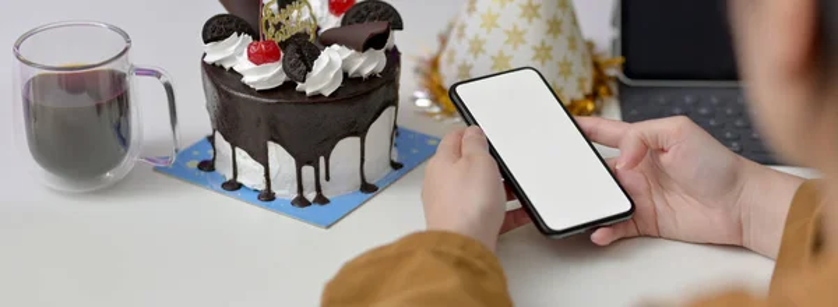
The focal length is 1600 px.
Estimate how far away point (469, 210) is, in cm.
112.9
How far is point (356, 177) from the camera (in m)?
1.292
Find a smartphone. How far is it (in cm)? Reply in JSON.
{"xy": [542, 152], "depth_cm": 123.6}
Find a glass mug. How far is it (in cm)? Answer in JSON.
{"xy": [81, 105], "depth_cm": 125.2}
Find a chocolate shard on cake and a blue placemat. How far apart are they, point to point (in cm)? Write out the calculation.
Chocolate shard on cake: at (358, 35), depth ≈ 125.9 cm
Blue placemat: at (314, 212), depth ≈ 126.3 cm
Offset in the image plane ≈ 14.4 cm
Depth offset = 126.3 - 125.9 = 0.4 cm
Total distance = sqrt(offset in the image plane^2 + depth offset^2) = sqrt(14.4^2 + 0.4^2) = 14.4 cm
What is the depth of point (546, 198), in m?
1.200
